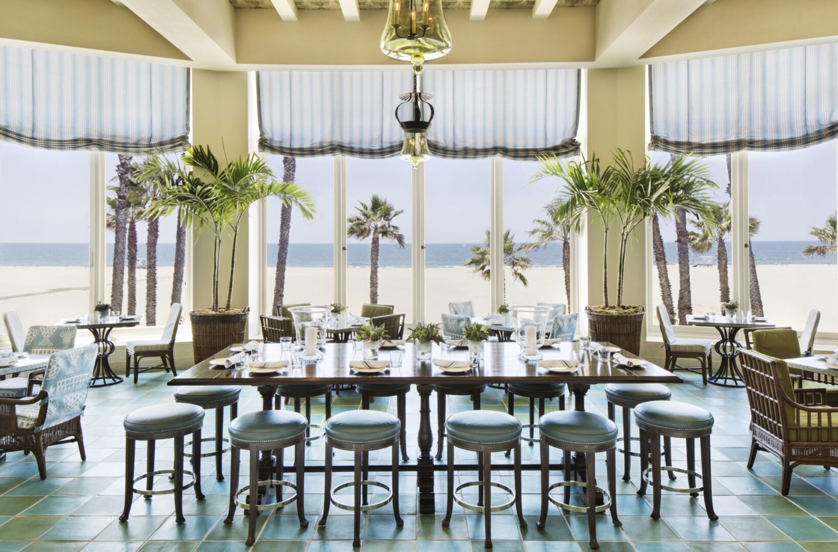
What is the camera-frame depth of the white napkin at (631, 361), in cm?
298.7
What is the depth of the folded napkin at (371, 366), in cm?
292.6
